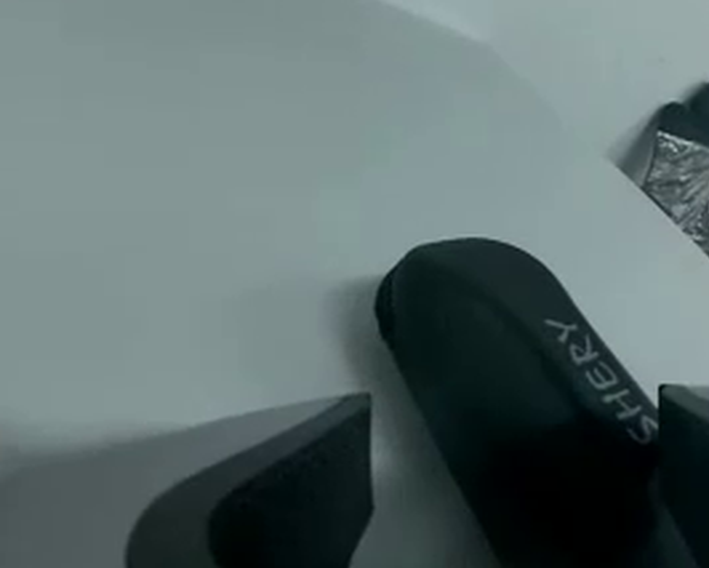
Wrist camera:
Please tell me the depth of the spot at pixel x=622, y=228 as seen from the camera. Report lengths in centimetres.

Estimated at 34.2 cm.

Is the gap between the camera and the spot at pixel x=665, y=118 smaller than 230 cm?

Yes

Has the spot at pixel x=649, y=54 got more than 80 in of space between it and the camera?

No

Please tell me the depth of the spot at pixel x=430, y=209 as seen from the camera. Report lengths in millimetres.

I'd say 275 mm.

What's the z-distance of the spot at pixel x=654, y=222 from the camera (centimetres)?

About 37.6 cm.

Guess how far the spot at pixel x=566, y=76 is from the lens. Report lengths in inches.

About 35.0 in from the camera.

